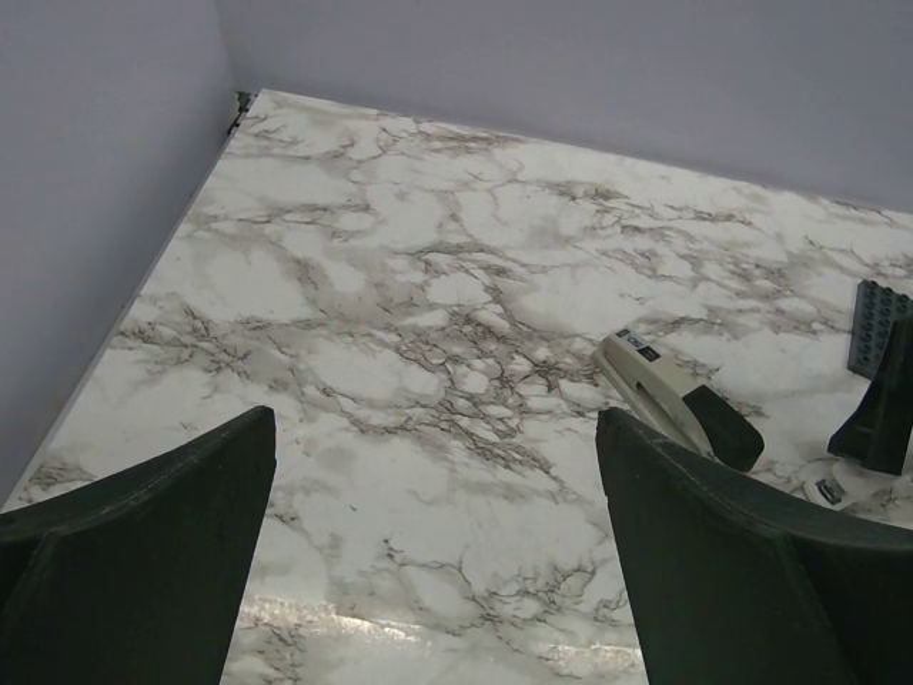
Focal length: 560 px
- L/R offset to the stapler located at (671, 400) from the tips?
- Just about 16.9cm right.
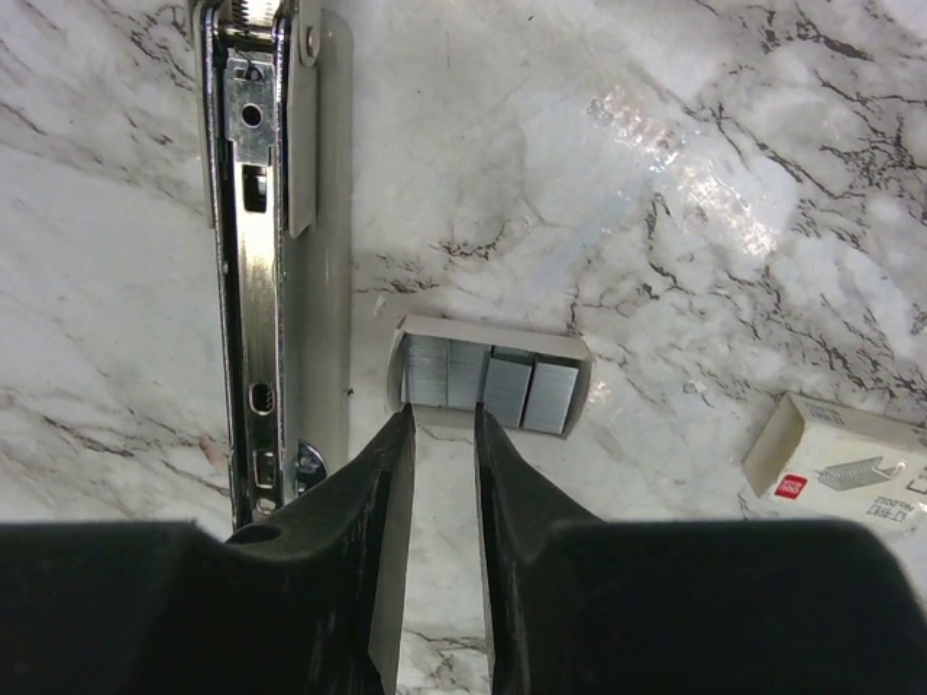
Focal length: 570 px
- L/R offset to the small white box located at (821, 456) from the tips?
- Just about 11.5cm right.
